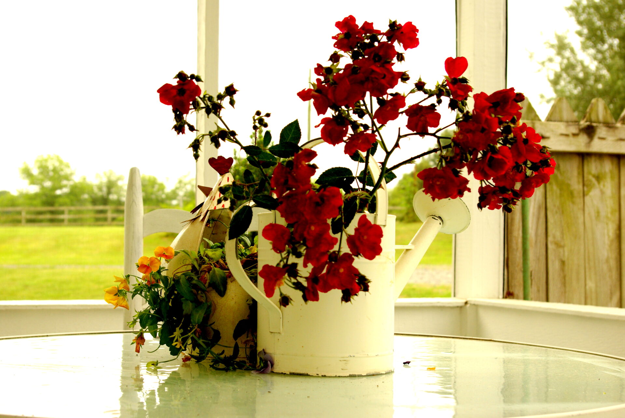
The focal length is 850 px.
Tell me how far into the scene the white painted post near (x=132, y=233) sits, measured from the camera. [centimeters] 209.1 centimeters.
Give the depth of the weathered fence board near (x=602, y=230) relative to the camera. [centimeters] Roughly 294.6 centimeters from the viewpoint.
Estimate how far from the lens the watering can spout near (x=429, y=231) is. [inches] About 56.3 inches from the camera.
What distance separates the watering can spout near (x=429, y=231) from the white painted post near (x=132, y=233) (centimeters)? I get 91.8 centimeters.
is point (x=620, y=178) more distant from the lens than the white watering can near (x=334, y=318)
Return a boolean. True
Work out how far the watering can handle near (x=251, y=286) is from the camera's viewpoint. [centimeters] Maybe 124.2 centimeters.
